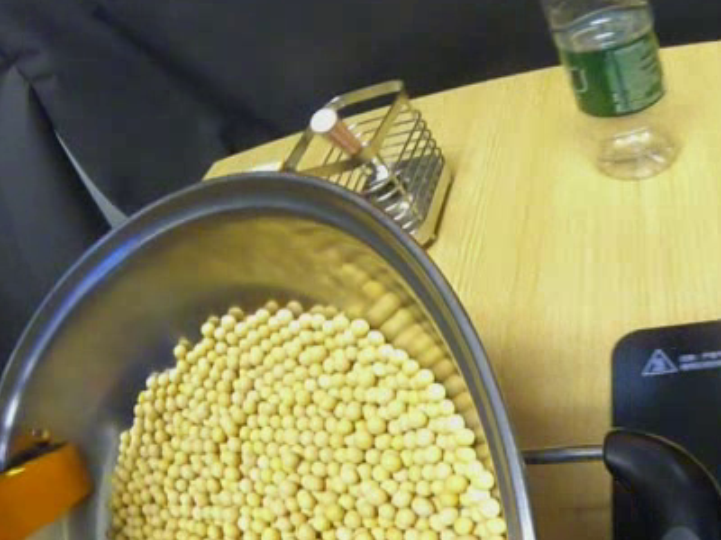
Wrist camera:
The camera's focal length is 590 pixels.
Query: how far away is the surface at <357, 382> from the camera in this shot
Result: Its depth is about 20.9cm.
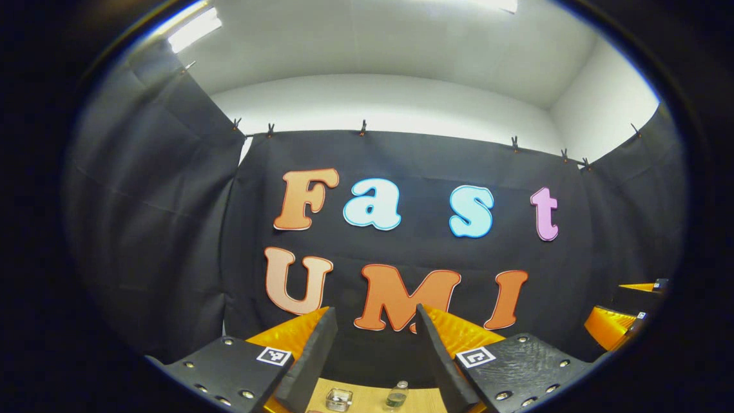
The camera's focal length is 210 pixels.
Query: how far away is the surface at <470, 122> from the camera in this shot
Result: Its depth is about 63.5cm.
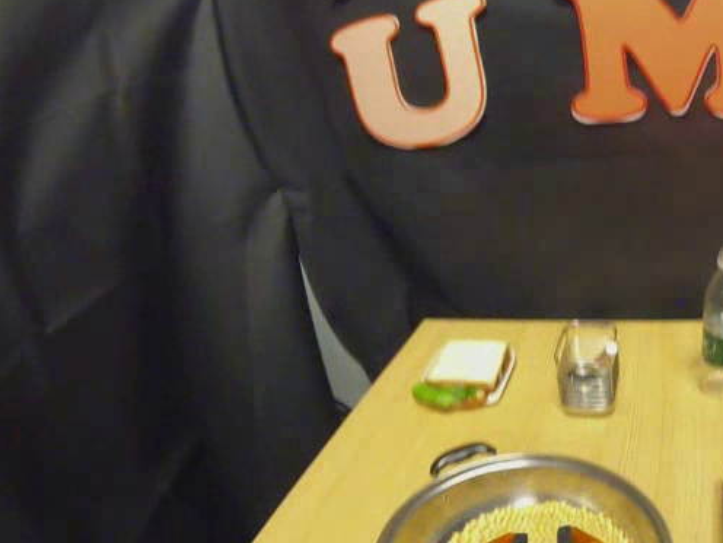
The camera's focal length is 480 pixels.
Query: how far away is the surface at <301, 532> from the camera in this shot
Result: Its depth is about 46.5cm.
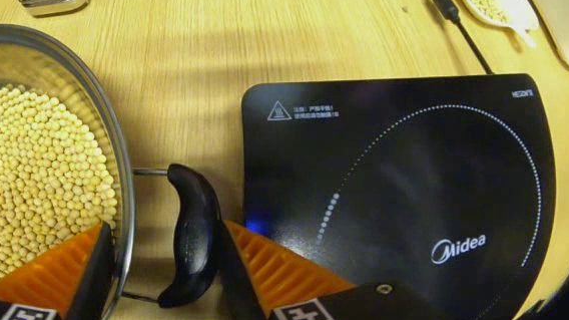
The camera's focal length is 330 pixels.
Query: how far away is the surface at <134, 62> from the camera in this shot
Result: Its depth is about 21.3cm.
